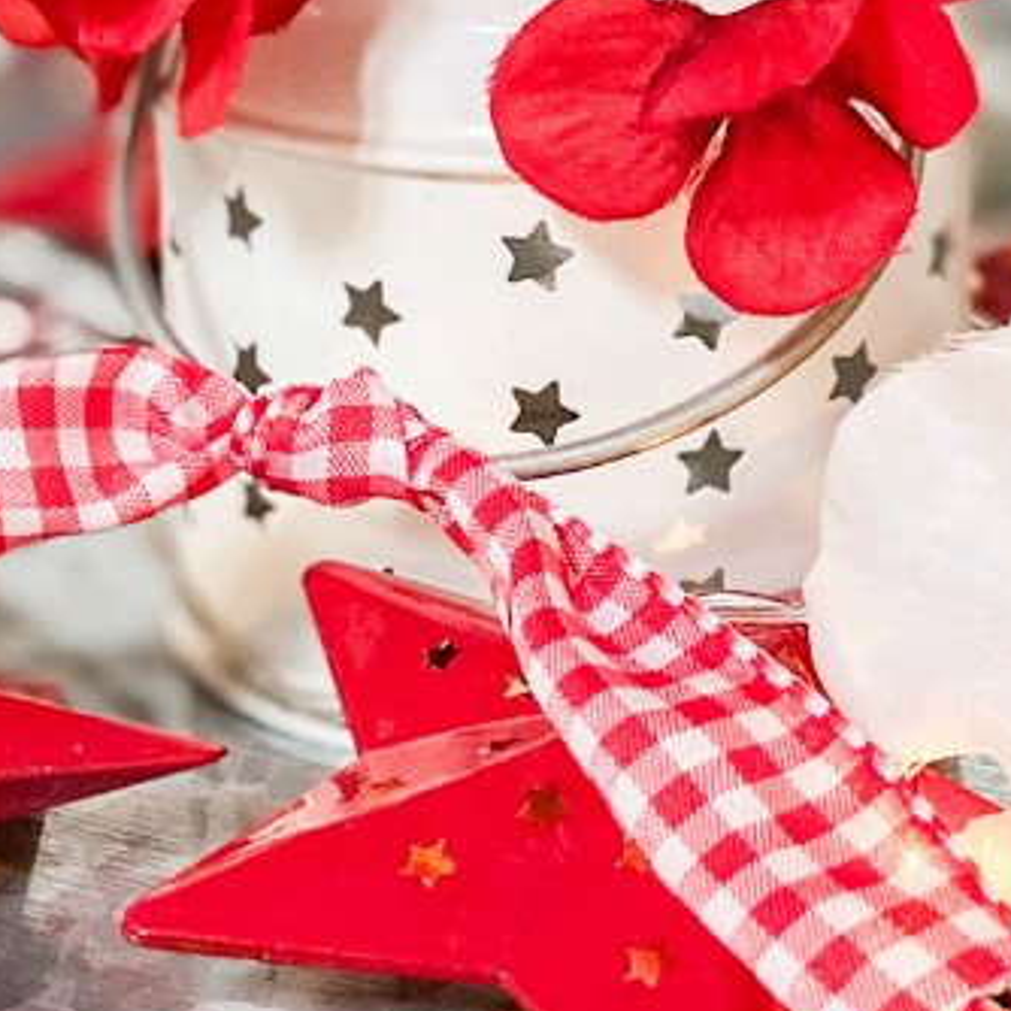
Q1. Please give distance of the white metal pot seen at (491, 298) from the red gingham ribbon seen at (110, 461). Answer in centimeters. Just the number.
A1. 3.6

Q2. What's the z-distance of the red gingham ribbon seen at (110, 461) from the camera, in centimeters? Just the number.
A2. 39.6

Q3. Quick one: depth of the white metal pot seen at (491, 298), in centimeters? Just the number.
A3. 40.8

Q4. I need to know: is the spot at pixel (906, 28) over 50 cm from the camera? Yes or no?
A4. No.

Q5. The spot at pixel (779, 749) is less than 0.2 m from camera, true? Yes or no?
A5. No.

